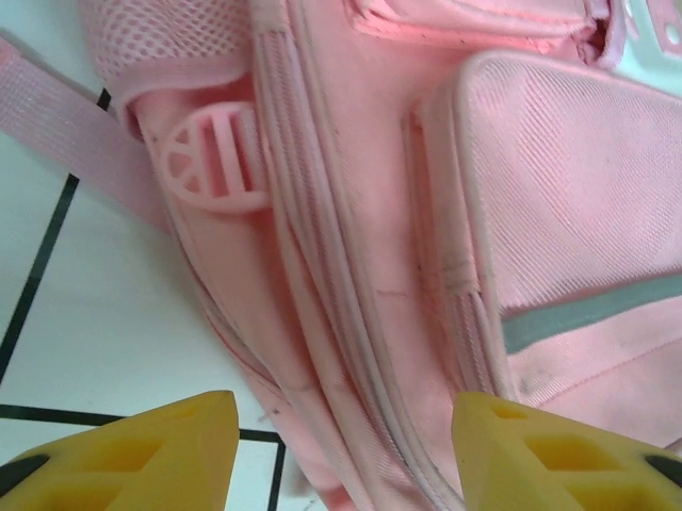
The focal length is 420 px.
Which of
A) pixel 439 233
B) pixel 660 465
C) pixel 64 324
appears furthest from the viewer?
pixel 64 324

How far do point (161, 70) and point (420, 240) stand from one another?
88mm

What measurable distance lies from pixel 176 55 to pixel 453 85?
0.080 meters

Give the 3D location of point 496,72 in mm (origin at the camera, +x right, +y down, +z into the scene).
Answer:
(50, -59, 134)

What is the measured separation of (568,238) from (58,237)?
176 millimetres

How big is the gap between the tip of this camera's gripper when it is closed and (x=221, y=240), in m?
0.060

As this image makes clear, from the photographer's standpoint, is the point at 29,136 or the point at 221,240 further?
the point at 29,136

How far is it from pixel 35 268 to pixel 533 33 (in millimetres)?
200

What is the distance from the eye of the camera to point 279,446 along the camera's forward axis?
0.552 ft

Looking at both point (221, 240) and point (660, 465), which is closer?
point (660, 465)

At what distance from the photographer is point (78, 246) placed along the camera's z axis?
14.8 centimetres

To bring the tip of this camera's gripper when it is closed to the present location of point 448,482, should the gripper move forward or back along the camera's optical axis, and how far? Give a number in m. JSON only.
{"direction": "forward", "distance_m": 0.020}

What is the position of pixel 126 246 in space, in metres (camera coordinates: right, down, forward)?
(-0.079, -0.004, 0.156)

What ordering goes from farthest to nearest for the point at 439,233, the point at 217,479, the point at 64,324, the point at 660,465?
the point at 64,324
the point at 439,233
the point at 217,479
the point at 660,465

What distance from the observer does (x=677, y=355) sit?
171 millimetres

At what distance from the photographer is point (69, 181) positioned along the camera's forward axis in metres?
0.151

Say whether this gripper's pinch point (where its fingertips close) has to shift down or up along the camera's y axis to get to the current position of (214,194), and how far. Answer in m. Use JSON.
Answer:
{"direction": "up", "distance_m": 0.052}

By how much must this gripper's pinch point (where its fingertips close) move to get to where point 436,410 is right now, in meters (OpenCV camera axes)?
(0.025, 0.008, 0.022)

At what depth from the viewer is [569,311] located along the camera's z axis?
13.7 centimetres

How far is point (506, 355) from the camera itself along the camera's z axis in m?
0.115

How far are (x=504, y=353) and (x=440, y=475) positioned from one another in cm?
3.7

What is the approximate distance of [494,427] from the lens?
73 mm

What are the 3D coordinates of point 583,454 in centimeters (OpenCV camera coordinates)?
(4.1, 3.3, 7.0)

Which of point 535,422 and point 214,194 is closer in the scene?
point 535,422

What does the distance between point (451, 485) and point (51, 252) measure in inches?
5.80

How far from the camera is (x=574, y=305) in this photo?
13.9cm

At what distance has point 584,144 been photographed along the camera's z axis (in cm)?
15.7
